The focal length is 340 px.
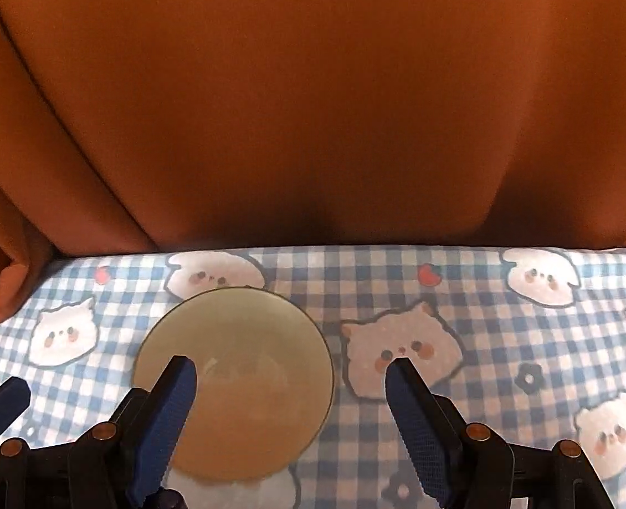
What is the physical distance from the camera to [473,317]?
27.6 centimetres

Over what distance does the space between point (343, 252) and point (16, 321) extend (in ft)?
1.284

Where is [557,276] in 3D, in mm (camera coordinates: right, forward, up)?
(260, 294, -19)

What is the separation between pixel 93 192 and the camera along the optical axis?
10.03 inches

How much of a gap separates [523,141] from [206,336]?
28.4 centimetres

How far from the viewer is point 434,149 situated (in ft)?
0.797

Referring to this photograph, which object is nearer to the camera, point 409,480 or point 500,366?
point 409,480

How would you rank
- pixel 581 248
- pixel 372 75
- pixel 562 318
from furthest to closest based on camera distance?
pixel 581 248 → pixel 562 318 → pixel 372 75

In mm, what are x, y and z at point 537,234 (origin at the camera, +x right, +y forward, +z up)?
(243, 311, 25)

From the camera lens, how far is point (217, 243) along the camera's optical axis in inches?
13.24

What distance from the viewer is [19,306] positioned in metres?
0.296

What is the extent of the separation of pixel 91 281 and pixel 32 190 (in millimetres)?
129

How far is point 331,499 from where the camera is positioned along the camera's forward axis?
190mm

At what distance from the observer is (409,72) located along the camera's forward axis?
0.191 metres

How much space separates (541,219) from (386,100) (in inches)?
8.47

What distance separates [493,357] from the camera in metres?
0.251

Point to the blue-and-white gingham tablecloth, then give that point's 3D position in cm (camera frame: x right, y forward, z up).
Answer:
(542, 395), at (19.7, 22.3, -11.4)

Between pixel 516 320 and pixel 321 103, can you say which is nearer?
pixel 321 103
